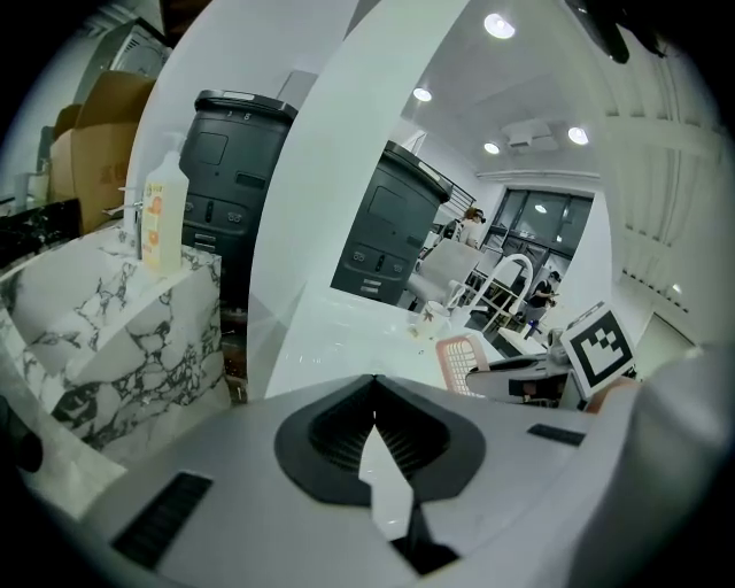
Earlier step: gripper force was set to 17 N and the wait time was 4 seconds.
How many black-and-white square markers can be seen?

There is one black-and-white square marker.

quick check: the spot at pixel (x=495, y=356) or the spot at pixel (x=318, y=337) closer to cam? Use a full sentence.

Comparing the spot at pixel (x=495, y=356) and the spot at pixel (x=318, y=337), the smaller distance from the camera belongs to the spot at pixel (x=318, y=337).

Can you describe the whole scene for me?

A gripper with dark jaws points into a bright indoor room, seen through a wide, curved lens. On the left are a cardboard box, a marble-patterned surface and a bottle with a pump top, with dark grey bins further back. On the right are a pink basket and a black-and-white square marker, and people can be seen in the background near large windows.

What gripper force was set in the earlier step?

The gripper force was set to 17 N.

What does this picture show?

It shows a gripper's view of an indoor room with a white surface, a bottle, a marble-patterned counter, dark grey bins and people in the background.

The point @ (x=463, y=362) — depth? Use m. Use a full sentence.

The camera depth at the point @ (x=463, y=362) is 0.223 m.

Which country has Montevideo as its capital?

Montevideo is the capital of Uruguay.

